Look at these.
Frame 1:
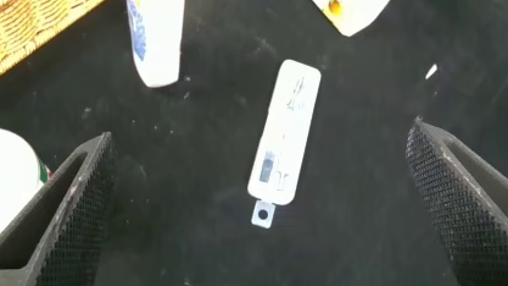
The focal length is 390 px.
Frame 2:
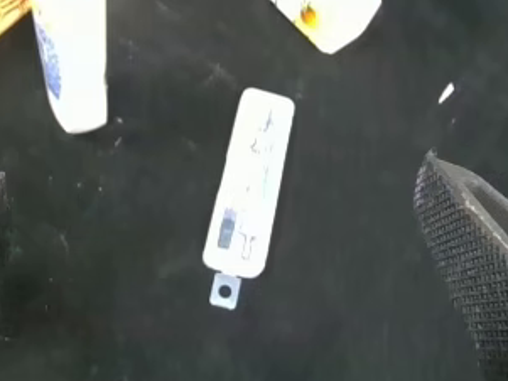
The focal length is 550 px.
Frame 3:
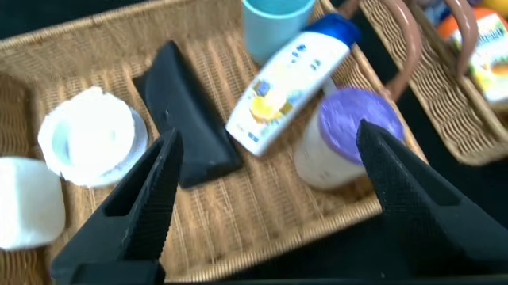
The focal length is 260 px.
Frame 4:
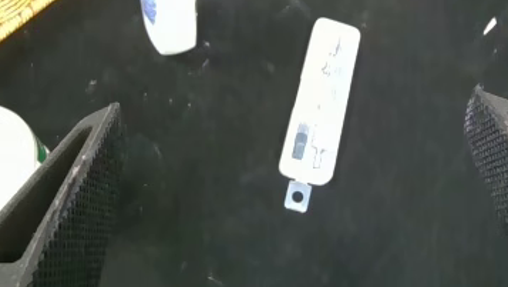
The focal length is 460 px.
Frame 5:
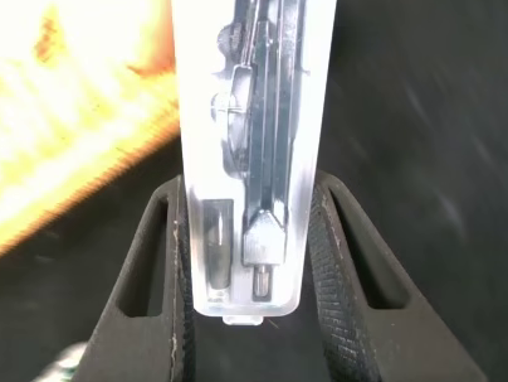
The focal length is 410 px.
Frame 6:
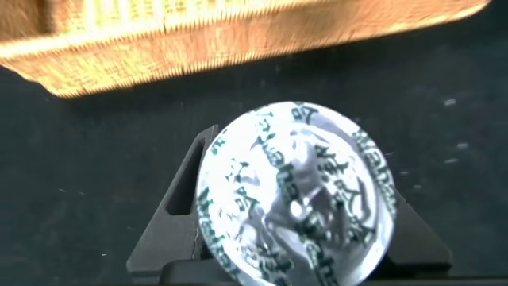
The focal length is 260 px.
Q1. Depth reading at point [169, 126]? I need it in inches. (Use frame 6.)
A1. 8.5 inches.

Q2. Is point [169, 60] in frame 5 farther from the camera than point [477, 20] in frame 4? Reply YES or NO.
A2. NO.

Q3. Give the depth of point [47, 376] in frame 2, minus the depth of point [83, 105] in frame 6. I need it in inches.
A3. 2.0 inches.

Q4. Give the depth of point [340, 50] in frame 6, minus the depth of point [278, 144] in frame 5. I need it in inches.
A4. 4.8 inches.

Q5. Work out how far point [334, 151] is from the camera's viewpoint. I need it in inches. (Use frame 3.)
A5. 7.6 inches.

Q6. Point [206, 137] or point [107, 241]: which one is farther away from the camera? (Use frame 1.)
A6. Point [206, 137].

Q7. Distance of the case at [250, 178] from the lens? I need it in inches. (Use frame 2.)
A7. 13.7 inches.

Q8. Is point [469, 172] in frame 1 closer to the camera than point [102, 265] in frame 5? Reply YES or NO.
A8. YES.

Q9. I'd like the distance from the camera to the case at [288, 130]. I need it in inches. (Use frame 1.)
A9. 13.0 inches.

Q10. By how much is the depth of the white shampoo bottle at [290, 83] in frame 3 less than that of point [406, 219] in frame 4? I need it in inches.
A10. 2.7 inches.

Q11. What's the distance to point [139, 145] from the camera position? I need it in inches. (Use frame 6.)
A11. 8.4 inches.

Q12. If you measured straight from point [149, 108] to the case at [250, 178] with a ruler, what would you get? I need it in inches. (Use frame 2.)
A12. 3.2 inches.

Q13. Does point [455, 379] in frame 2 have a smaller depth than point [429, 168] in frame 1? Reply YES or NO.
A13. NO.

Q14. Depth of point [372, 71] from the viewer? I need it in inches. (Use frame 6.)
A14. 8.6 inches.

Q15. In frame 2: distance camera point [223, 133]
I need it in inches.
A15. 14.2 inches.

